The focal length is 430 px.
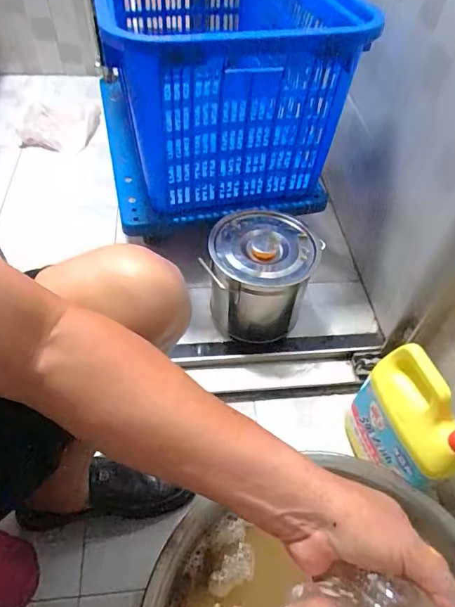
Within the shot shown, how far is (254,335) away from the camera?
888mm

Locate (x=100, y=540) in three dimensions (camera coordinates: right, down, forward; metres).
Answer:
(-0.204, 0.379, 0.682)

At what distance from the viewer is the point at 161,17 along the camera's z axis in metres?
1.075

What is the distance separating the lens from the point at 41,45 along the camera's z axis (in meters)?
1.412

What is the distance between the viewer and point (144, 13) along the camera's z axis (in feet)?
3.481

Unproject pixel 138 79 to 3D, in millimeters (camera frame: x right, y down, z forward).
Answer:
(-144, -364, 698)

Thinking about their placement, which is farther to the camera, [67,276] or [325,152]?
[325,152]

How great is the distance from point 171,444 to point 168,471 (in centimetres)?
2.7

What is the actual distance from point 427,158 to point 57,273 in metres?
0.898

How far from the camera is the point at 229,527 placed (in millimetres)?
611

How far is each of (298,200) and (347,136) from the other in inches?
10.13

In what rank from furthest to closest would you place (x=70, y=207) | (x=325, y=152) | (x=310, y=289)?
(x=70, y=207) → (x=310, y=289) → (x=325, y=152)

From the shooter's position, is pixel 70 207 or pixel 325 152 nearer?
pixel 325 152

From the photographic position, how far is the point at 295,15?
951 millimetres

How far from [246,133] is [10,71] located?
110.2cm

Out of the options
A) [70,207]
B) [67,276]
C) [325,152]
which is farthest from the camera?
[70,207]

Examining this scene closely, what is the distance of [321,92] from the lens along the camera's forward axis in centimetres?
78.8

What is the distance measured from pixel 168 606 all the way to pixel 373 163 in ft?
3.242

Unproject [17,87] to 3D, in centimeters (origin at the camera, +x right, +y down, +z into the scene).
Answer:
(-69.8, -71.7, 142.8)

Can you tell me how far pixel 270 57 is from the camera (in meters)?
0.681

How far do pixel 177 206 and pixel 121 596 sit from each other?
0.687m

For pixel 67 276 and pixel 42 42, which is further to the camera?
pixel 42 42

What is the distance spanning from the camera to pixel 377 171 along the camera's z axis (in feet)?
3.447
